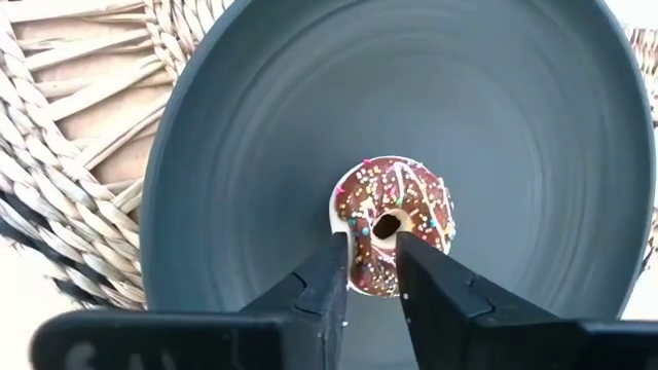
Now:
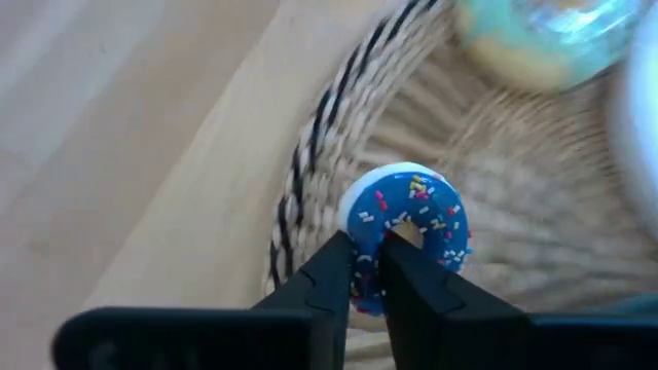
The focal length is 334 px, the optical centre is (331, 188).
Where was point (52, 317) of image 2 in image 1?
out of view
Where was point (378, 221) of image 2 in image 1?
moved
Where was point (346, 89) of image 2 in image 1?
out of view
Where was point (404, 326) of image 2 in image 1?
on the gripper
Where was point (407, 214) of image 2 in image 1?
moved
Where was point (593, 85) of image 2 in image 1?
out of view
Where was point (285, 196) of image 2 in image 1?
out of view
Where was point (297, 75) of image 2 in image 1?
out of view
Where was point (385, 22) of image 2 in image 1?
out of view
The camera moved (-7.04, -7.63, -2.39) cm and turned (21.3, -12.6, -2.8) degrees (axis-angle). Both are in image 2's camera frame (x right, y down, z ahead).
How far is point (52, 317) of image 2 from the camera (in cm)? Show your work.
Same point in image 1: out of view, so can't triangulate
Estimated depth: about 13.9 cm
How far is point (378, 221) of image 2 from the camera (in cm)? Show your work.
Same point in image 1: it moved, so can't triangulate
Estimated depth: about 9.9 cm
